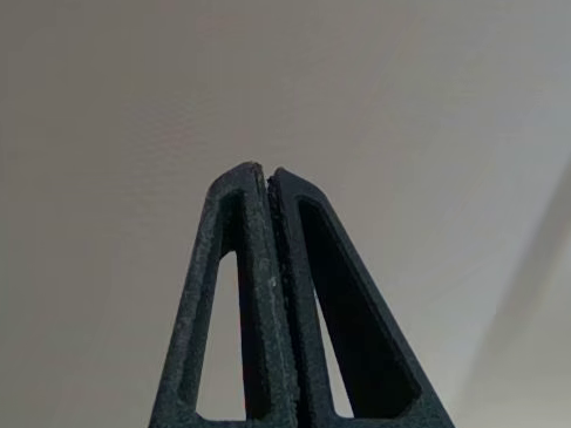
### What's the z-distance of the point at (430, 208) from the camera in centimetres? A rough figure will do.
The point at (430, 208) sits about 62 centimetres away.

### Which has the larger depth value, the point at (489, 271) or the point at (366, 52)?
The point at (489, 271), by depth.

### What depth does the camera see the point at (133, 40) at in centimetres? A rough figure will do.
It's 48 centimetres away.

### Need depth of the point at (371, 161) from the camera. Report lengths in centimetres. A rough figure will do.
That's 58 centimetres.

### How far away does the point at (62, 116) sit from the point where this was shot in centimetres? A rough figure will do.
The point at (62, 116) sits about 51 centimetres away.

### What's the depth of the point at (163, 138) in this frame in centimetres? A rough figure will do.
53 centimetres.

